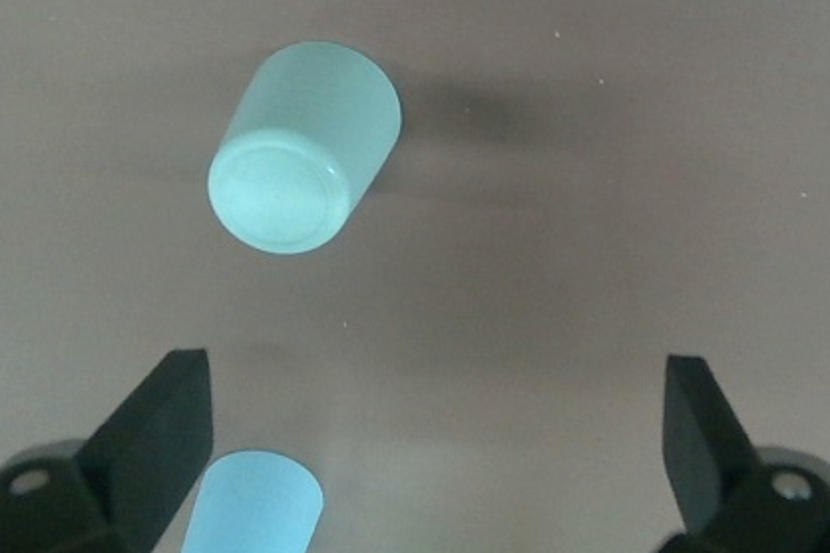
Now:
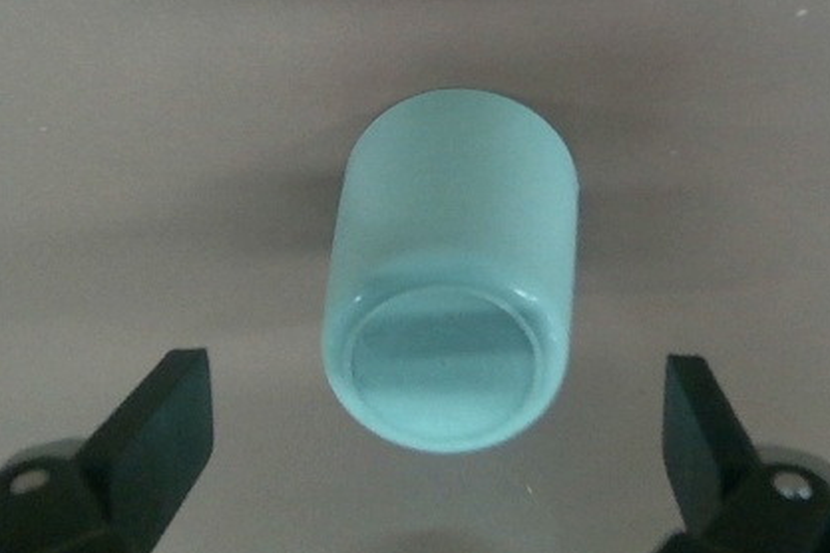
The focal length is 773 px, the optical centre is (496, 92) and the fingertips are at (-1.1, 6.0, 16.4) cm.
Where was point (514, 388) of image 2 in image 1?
[314, 220]
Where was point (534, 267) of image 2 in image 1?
[341, 158]
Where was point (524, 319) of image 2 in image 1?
[327, 184]
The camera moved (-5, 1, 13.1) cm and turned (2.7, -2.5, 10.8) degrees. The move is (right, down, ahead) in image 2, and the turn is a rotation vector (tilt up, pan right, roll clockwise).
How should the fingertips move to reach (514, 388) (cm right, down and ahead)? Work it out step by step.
Match in image 1: (314, 220)
Lens distortion: small
With the camera's turn undone = (314, 220) rotated by (-2.7, 2.5, -10.8) degrees = (378, 285)
Disparity in x = 378 - 514 = -136 px
Pixels from centre = 378 - 496 = -118 px
Depth = (focal length * move right - pixels from centre * move ahead) / disparity = (773 * (-5) - (-118) * 13.1) / (-136) = (-3865 - (-1545.8)) / (-136) = -2319.2 / (-136) = 17.1 cm
Right of the camera = (x - centre x) * depth / focal length = (514 - 496) * 17.1 / 773 = 0.4 cm
Down from the camera = (y - centre y) * depth / focal length = (388 - 92) * 17.1 / 773 = 6.5 cm
Offset = (right, down, depth) - fingertips = (0.4, 6.5, 17.1) - (-1.1, 6.0, 16.4) = (1.5, 0.5, 0.7) cm
Would the fingertips close on that exact spot? maybe
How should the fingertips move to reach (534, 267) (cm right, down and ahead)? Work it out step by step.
Match in image 1: (341, 158)
Lens distortion: small
With the camera's turn undone = (341, 158) rotated by (-2.7, 2.5, -10.8) degrees = (393, 219)
Disparity in x = 393 - 534 = -141 px
Pixels from centre = 393 - 496 = -103 px
Depth = (focal length * move right - pixels from centre * move ahead) / disparity = (773 * (-5) - (-103) * 13.1) / (-141) = (-3865 - (-1349.3)) / (-141) = -2515.7 / (-141) = 17.8 cm
Right of the camera = (x - centre x) * depth / focal length = (534 - 496) * 17.8 / 773 = 0.9 cm
Down from the camera = (y - centre y) * depth / focal length = (267 - 92) * 17.8 / 773 = 4.0 cm
Offset = (right, down, depth) - fingertips = (0.9, 4.0, 17.8) - (-1.1, 6.0, 16.4) = (2.0, -2.0, 1.4) cm
Would the fingertips close on that exact spot? no
